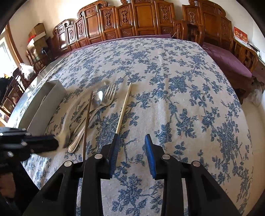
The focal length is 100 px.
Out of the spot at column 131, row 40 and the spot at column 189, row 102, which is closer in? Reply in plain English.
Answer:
The spot at column 189, row 102 is closest.
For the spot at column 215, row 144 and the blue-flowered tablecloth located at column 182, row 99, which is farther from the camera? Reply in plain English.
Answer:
The blue-flowered tablecloth located at column 182, row 99 is more distant.
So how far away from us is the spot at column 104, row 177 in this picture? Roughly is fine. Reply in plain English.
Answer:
The depth is 0.06 meters.
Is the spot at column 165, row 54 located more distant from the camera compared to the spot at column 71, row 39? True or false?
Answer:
false
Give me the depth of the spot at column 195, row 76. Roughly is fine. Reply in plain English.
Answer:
The spot at column 195, row 76 sits about 0.23 meters away.
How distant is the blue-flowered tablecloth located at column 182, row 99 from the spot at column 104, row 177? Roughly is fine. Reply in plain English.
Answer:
Straight line: 0.20 meters.
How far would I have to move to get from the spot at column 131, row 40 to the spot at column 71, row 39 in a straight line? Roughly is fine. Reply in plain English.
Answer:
It comes to 1.40 meters.
